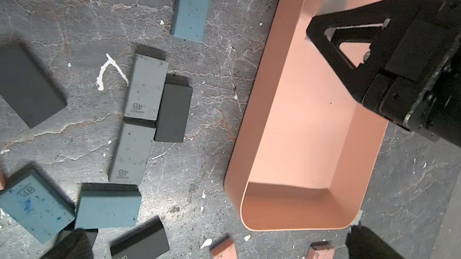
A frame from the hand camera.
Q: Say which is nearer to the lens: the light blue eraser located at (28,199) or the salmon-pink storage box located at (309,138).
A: The light blue eraser
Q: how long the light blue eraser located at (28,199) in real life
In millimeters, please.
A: Approx. 44 mm
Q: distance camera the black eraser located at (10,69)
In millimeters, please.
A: Approx. 155 mm
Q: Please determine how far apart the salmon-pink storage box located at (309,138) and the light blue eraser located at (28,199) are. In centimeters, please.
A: Approx. 26.4 cm
